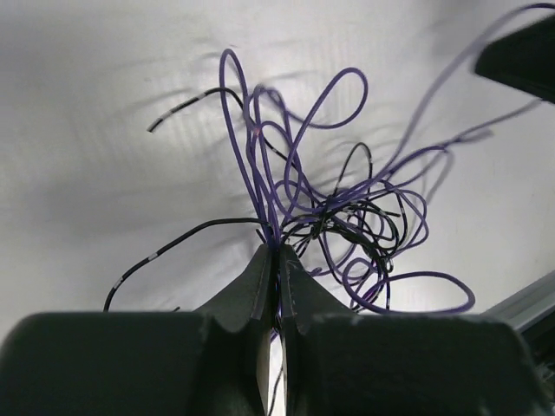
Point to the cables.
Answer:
(347, 209)

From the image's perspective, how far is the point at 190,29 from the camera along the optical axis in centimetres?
13.2

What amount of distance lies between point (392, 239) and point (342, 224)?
3.7cm

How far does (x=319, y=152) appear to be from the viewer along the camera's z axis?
166 mm

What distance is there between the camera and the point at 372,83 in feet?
0.547

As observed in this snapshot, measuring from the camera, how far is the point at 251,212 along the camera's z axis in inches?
6.35

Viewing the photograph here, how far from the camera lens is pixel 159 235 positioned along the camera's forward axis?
0.149 m

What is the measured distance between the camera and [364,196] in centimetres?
18.1

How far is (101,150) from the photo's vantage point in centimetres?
13.2

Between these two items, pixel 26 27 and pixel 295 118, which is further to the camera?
pixel 295 118

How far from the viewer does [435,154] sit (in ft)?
0.637

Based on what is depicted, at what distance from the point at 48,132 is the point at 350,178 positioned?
0.135 m

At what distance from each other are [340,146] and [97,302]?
13.5 cm

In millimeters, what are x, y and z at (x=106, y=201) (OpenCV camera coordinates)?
(-66, -7, 138)

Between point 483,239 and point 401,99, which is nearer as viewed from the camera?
point 401,99

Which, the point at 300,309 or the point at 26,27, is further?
the point at 26,27

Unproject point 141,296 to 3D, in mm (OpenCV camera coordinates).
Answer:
(-58, 36, 154)

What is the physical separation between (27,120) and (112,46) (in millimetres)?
40
